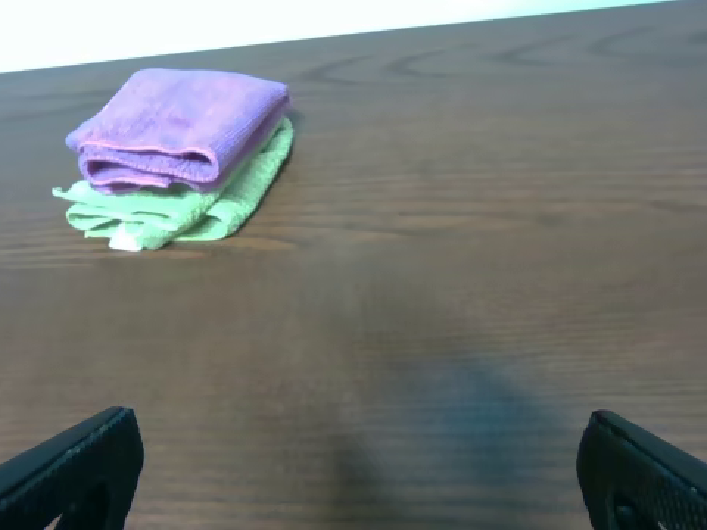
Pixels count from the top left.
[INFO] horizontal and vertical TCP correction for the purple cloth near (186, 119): Left: 4.3 inches and up: 0.8 inches
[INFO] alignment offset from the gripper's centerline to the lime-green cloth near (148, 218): Left: 5.3 inches and down: 1.4 inches
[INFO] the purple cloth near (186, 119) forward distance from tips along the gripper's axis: 9.8 inches
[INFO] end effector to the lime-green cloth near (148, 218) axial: 8.7 inches
